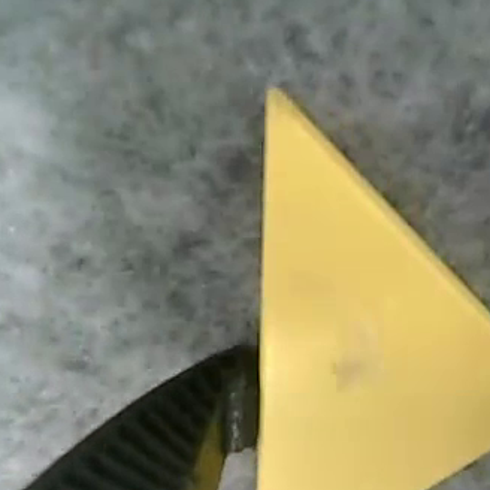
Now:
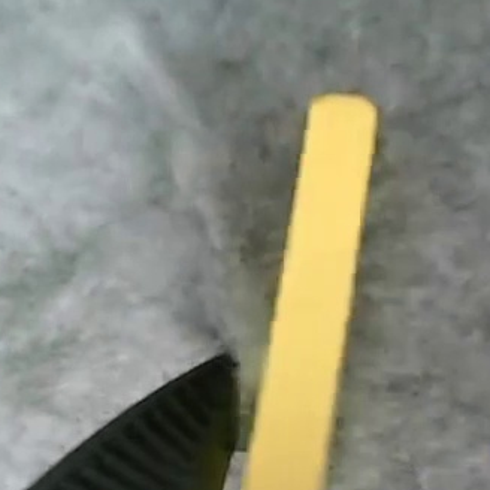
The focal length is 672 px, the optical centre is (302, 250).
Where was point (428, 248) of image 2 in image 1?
out of view
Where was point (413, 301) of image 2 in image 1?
[191, 44]
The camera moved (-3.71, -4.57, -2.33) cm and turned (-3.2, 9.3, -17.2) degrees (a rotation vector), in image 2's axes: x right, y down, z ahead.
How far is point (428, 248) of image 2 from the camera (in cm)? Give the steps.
Same point in image 1: out of view, so can't triangulate
Depth by eye ~ 10.3 cm
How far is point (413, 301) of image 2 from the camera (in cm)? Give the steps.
Same point in image 1: (191, 44)
Lens distortion: small
Corrected for the turn = (191, 44) rotated by (3.2, -9.3, 17.2) degrees = (150, -47)
Parallax in y = -47 - 301 = -348 px
Pixels from centre = -47 - 250 = -297 px
Depth = (focal length * move down - pixels from centre * move ahead) / parallax = (672 * (-4.57) - (-297) * (-2.33)) / (-348) = (-3071.04 - 692.01) / (-348) = -3763.05 / (-348) = 10.8 cm
